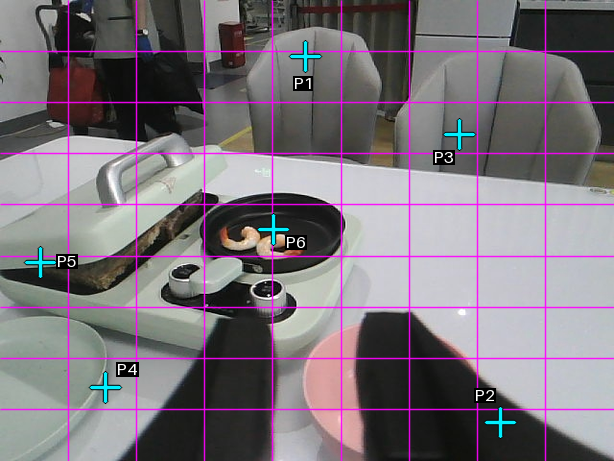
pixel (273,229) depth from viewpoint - 576mm
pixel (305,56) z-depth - 1774mm
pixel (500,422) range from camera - 73mm
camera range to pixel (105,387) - 425mm
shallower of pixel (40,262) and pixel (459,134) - pixel (40,262)
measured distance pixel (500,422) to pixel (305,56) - 1818mm
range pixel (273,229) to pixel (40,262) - 248mm
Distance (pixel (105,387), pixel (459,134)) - 1110mm
